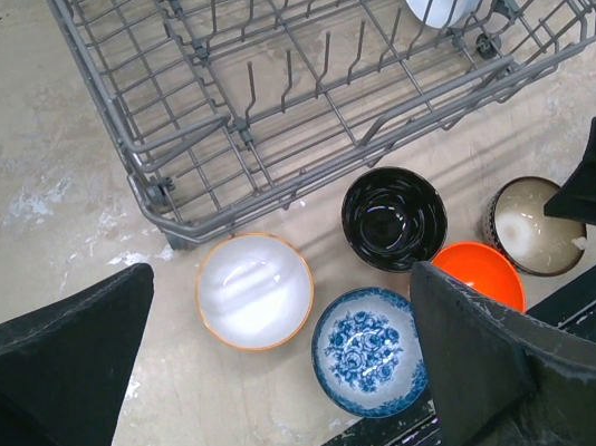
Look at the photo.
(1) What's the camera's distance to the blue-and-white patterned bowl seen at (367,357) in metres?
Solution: About 0.455 m.
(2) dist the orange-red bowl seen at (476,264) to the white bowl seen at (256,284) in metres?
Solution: About 0.238 m.
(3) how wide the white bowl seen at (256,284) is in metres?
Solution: About 0.114 m.
